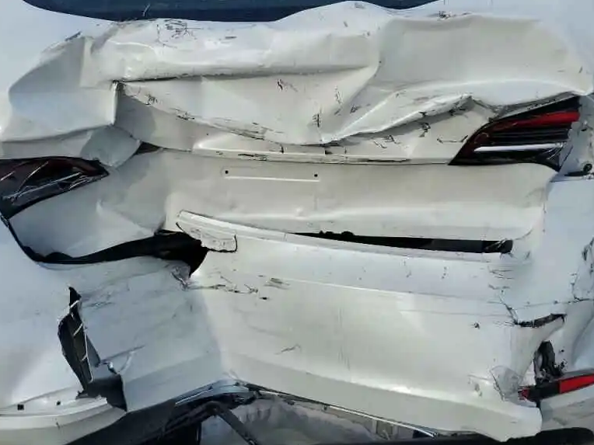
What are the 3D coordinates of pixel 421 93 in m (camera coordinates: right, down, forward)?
(0.27, -0.28, 1.74)

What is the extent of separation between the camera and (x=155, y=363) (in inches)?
70.8

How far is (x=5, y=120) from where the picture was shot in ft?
5.51

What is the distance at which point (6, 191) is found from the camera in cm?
187

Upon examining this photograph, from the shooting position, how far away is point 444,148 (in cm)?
182

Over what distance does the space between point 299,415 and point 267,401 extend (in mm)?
88

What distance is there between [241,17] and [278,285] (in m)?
0.72

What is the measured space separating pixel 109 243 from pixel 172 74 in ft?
1.54

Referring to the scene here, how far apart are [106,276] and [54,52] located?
53 cm

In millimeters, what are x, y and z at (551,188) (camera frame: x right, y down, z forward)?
(609, -82, 1931)

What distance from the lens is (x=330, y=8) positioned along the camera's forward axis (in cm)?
178

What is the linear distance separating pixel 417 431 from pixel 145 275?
0.73m

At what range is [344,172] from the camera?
189cm

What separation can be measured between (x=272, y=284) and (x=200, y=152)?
352mm

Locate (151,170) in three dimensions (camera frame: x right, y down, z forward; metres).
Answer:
(-0.35, -0.13, 1.92)

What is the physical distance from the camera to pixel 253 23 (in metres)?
1.85

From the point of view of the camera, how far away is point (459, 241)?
206 cm

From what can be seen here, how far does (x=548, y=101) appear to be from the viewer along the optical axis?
1.80 m
